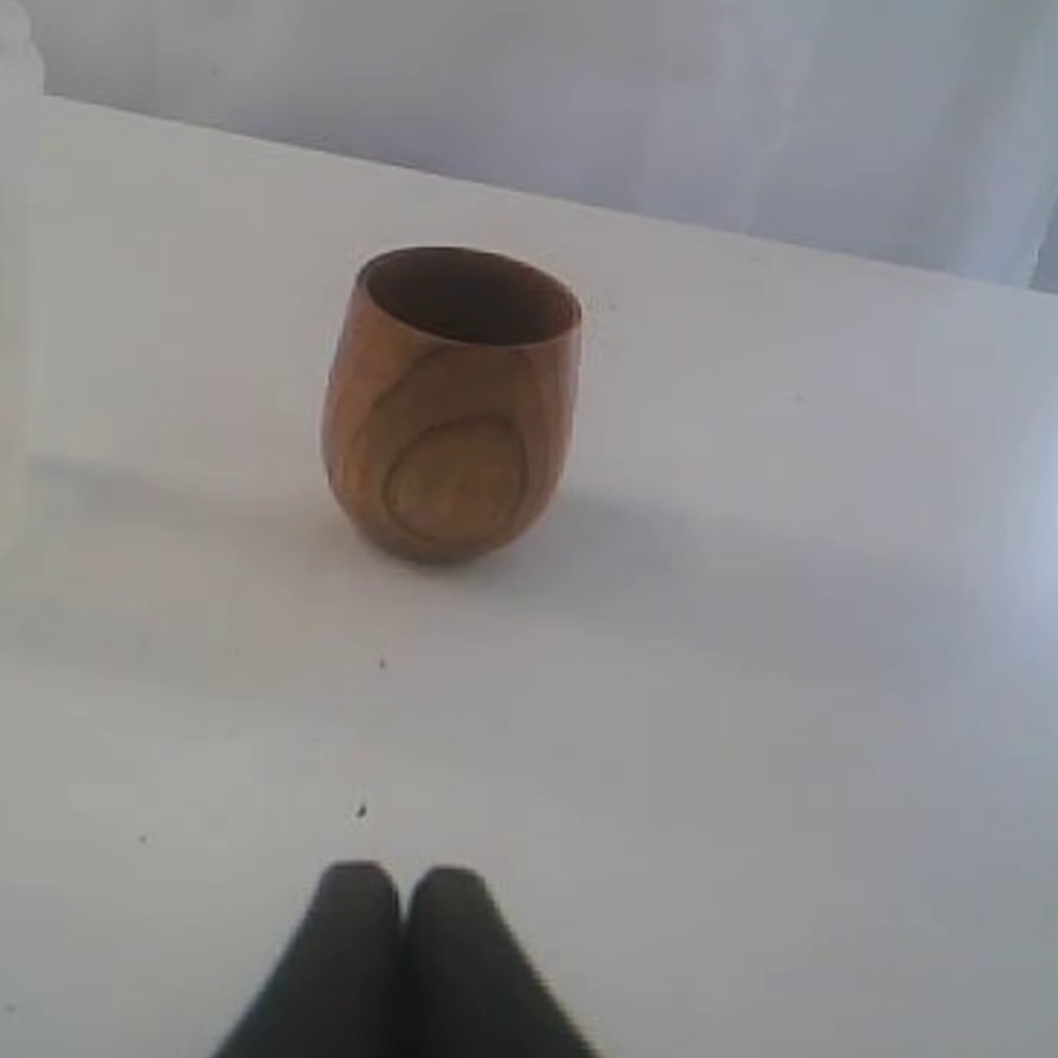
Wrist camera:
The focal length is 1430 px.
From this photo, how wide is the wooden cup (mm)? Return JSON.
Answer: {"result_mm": 70}
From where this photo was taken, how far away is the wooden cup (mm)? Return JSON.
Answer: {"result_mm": 392}
